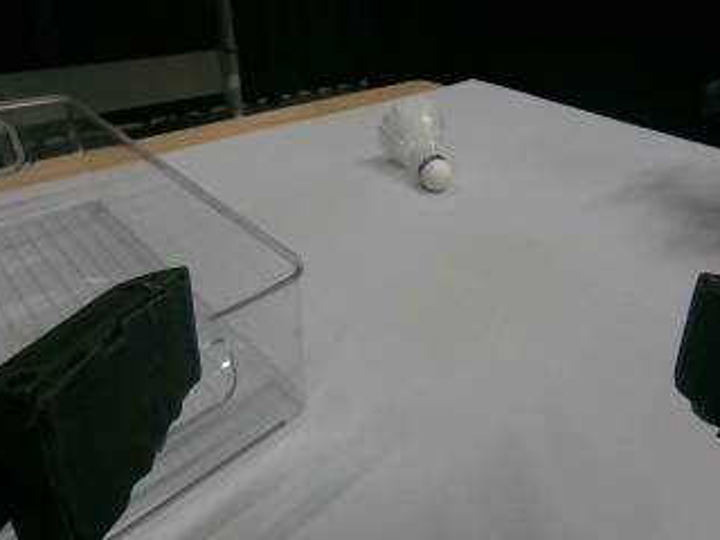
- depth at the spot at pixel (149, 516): 18 cm
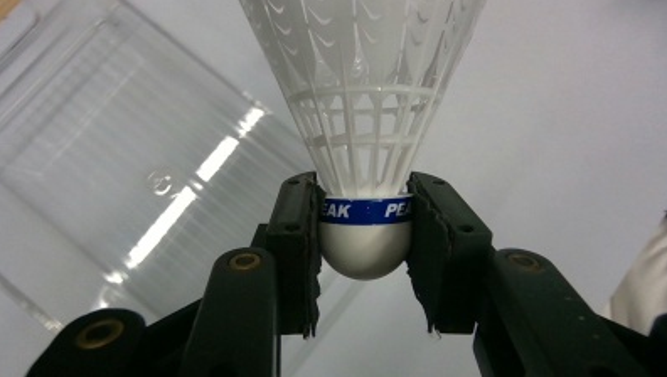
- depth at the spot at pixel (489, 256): 7 cm
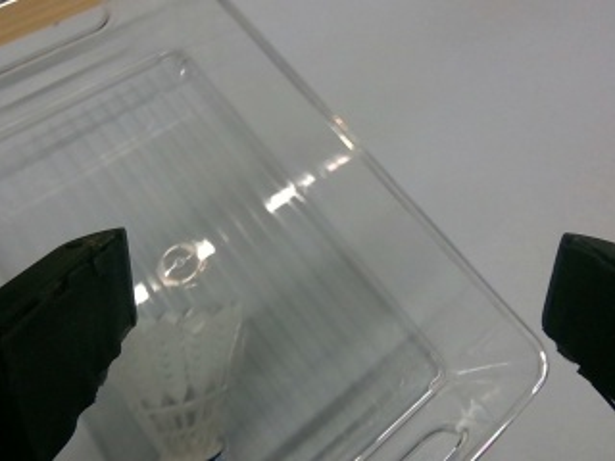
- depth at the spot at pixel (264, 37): 27 cm
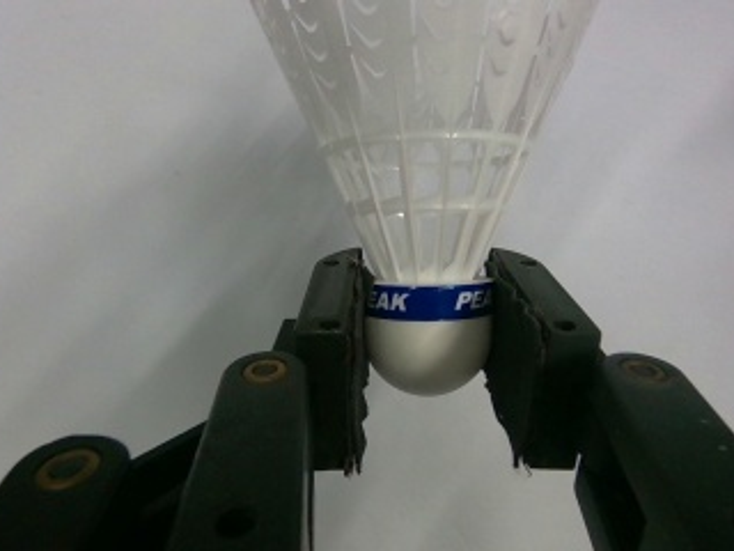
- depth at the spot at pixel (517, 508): 15 cm
